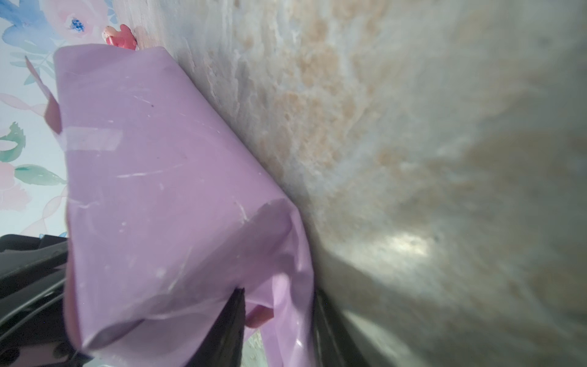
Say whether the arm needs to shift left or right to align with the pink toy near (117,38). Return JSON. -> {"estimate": "left"}
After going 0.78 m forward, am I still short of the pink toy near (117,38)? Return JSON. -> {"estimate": false}
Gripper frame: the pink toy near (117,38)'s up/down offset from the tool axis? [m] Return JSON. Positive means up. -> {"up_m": 0.132}
